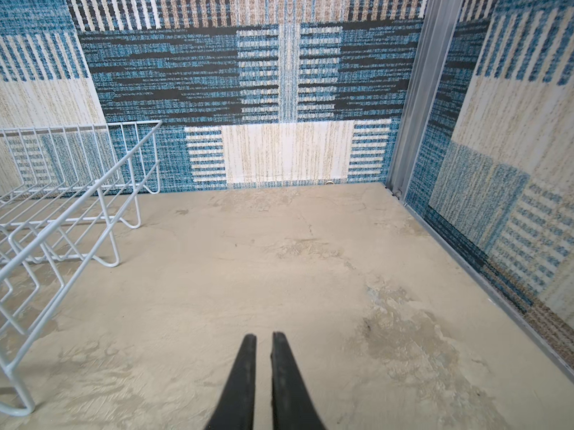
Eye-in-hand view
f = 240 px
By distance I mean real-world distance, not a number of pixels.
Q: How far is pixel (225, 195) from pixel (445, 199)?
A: 15 inches.
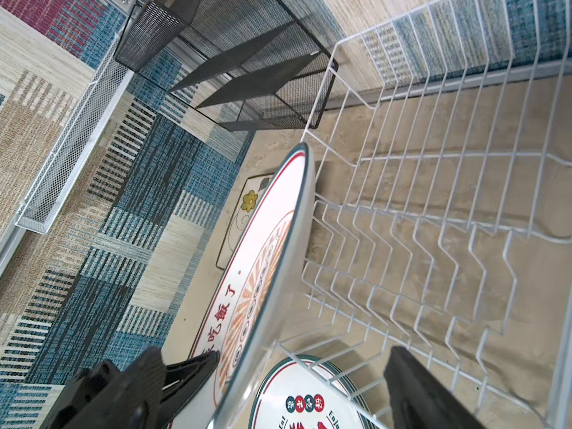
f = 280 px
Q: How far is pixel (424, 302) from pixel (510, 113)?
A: 10 inches.
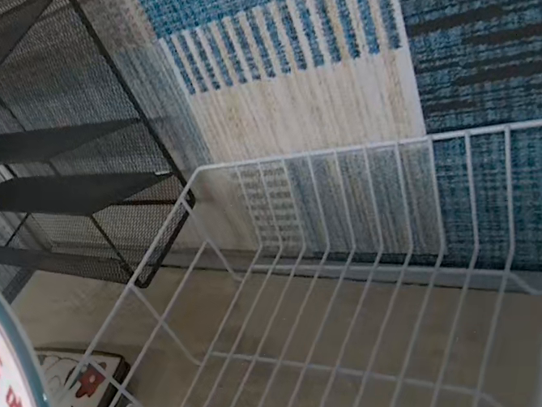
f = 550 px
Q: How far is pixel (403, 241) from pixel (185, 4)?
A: 11 inches.
